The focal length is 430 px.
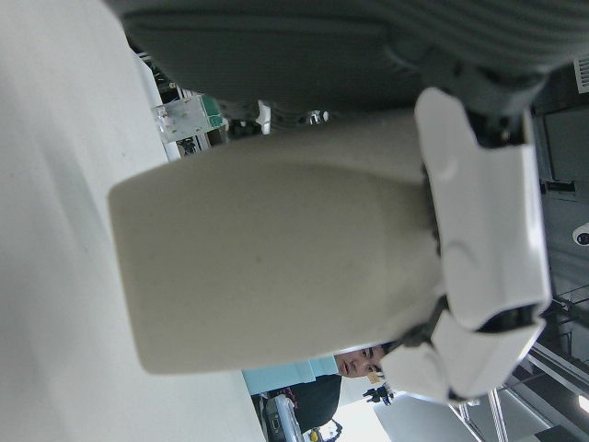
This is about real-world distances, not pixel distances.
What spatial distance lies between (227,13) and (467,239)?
0.08 meters

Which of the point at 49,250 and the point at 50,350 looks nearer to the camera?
the point at 50,350

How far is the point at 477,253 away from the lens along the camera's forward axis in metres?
0.10

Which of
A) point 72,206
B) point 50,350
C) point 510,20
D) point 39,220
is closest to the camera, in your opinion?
point 510,20

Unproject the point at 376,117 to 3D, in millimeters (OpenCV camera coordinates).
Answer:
(24, -30, 127)

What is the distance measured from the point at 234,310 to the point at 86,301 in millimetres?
115

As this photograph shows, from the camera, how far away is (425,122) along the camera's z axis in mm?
97

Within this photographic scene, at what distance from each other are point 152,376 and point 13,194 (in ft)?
0.44

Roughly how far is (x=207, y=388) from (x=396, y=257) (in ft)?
0.97

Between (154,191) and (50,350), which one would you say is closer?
(154,191)

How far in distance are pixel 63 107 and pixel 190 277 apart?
0.602 ft

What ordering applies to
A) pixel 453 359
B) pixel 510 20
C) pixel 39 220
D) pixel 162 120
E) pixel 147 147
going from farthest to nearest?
pixel 162 120 > pixel 147 147 > pixel 39 220 > pixel 453 359 > pixel 510 20

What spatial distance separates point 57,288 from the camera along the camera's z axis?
0.590 ft

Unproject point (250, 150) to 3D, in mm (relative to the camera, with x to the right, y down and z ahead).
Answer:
(-14, -21, 130)

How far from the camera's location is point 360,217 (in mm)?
118

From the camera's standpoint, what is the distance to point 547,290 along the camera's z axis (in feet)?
0.41

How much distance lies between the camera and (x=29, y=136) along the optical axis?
19.7 centimetres

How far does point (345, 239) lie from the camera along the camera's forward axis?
0.12 meters

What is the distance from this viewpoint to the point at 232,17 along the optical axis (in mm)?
98

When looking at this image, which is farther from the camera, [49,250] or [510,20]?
[49,250]

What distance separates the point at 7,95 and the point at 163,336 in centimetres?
14.3

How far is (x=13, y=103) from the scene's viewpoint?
191mm

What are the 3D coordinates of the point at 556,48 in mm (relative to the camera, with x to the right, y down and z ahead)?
(51, -34, 84)
